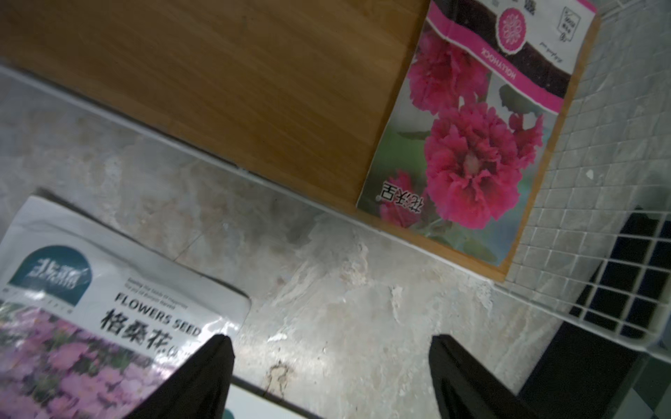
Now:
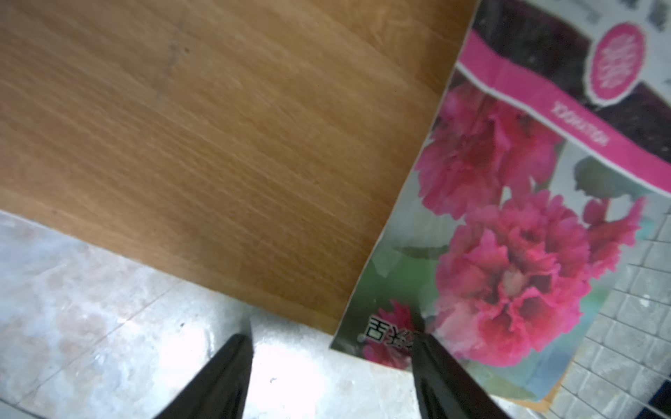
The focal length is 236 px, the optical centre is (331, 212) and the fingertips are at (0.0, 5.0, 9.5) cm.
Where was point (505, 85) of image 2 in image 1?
[454, 35]
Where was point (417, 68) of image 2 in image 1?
[395, 32]
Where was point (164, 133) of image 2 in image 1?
[239, 71]
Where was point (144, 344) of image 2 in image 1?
[253, 214]
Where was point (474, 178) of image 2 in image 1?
[441, 88]
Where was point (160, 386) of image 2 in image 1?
[264, 246]
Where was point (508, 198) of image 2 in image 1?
[462, 104]
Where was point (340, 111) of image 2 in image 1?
[348, 60]
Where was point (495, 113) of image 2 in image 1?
[450, 50]
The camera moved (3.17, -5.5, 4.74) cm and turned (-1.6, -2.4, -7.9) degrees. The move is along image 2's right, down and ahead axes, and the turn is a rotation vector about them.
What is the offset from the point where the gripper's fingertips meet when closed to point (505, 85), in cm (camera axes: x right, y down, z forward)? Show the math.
Match in image 1: (454, 35)
Lens distortion: small, but non-square pixels can throw off triangulation
Depth: about 7.5 cm
Right of the camera: about 5.6 cm
Down from the camera: about -3.8 cm
From the fingertips = (right, down, depth) - fingertips = (5.6, -3.8, 7.5) - (0.0, 5.0, 9.5) = (5.6, -8.8, -2.0) cm
Between the fingers? no
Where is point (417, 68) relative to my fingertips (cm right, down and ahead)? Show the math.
Match in image 1: (395, 32)
Lens distortion: small, but non-square pixels can throw off triangulation
Depth: about 8.2 cm
Right of the camera: about 3.0 cm
Down from the camera: about -4.7 cm
From the fingertips = (right, down, depth) - fingertips = (3.0, -4.7, 8.2) - (0.0, 5.0, 9.5) = (3.0, -9.7, -1.3) cm
Between the fingers? no
